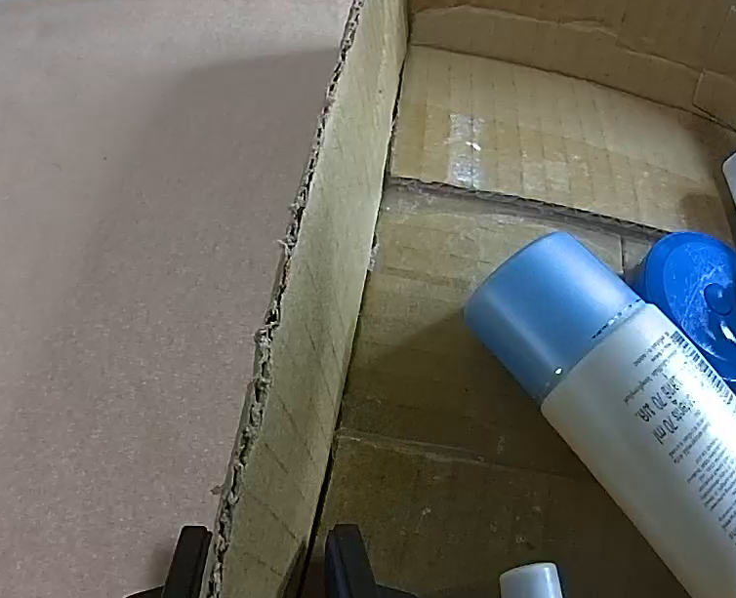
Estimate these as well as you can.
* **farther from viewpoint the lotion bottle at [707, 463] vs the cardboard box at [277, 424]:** The lotion bottle
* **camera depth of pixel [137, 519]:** 12.9 cm
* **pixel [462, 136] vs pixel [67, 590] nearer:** Pixel [67, 590]
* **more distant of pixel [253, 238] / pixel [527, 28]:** Pixel [527, 28]
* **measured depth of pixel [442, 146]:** 19.0 cm
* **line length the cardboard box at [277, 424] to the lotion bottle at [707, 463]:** 9.1 cm
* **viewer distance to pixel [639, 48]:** 20.7 cm
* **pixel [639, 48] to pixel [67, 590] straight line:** 26.5 cm
